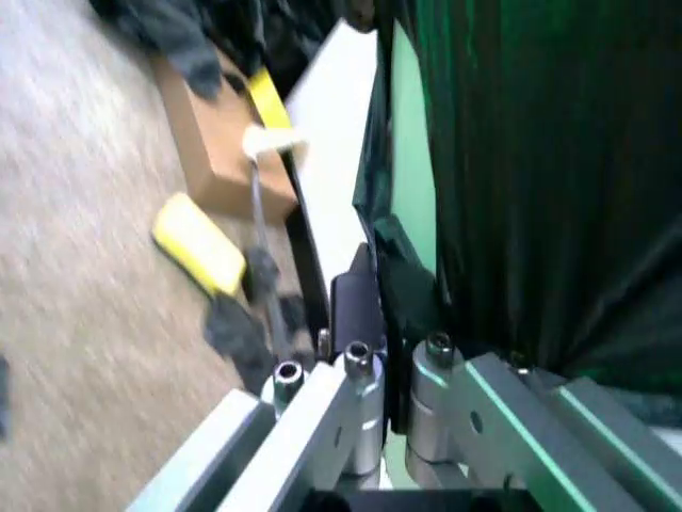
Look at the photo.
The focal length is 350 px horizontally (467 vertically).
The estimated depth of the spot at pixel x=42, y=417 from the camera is 267 mm.
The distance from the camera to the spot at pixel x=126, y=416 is 316 mm.
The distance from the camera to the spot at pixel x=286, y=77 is 769 mm.
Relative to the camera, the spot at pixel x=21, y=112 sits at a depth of 368 mm.
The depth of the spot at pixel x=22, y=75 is 388 mm.
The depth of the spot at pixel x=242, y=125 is 600 mm.
